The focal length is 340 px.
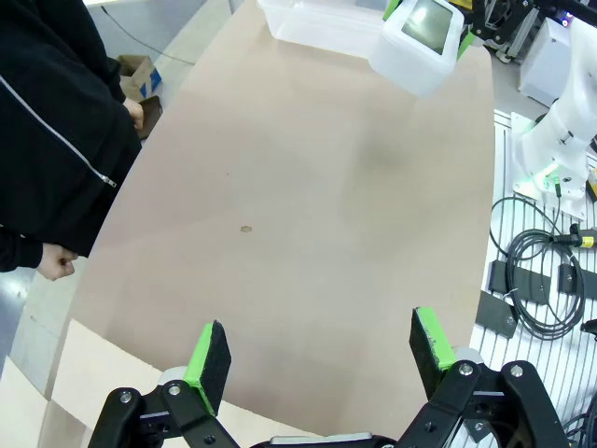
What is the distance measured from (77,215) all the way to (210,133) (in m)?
0.289

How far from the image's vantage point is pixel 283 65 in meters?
0.599

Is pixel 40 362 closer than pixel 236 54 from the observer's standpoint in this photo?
No

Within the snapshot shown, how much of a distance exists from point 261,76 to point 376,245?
0.379 m

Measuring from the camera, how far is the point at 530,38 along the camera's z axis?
61.00 inches

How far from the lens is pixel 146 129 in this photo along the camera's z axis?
5.514 ft

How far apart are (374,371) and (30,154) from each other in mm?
598

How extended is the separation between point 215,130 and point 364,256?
324 millimetres

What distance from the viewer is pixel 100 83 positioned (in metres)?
0.532

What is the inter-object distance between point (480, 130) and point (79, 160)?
2.335 feet

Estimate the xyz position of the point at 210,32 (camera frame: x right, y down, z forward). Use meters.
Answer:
(-0.584, -1.319, 1.971)

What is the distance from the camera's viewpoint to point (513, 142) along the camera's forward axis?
2.225 feet

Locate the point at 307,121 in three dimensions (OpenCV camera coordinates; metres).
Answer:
(0.018, -0.177, 0.549)

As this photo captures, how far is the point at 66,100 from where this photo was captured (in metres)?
0.434

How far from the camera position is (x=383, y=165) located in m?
0.515

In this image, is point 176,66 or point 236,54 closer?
point 236,54

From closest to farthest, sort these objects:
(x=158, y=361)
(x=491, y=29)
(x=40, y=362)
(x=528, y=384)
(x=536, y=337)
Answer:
(x=528, y=384) < (x=491, y=29) < (x=158, y=361) < (x=536, y=337) < (x=40, y=362)

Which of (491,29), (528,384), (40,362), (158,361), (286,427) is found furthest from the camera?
(40,362)

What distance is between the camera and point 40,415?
301 mm

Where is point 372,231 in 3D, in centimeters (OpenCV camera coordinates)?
(10.9, 0.6, 47.9)

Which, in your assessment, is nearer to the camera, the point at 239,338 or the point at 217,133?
the point at 239,338

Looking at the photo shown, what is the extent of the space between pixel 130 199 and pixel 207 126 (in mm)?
183

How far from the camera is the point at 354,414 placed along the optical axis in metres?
0.394
